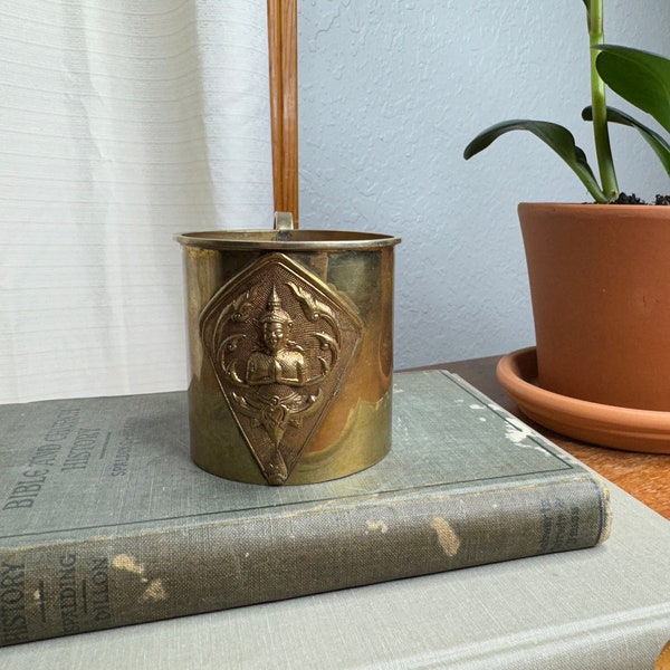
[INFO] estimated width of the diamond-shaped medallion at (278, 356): 5.0cm
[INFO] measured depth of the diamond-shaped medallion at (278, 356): 32.9cm
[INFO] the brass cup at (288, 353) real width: 9.3cm
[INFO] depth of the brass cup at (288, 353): 33.0cm
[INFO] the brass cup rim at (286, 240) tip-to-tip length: 8.8cm
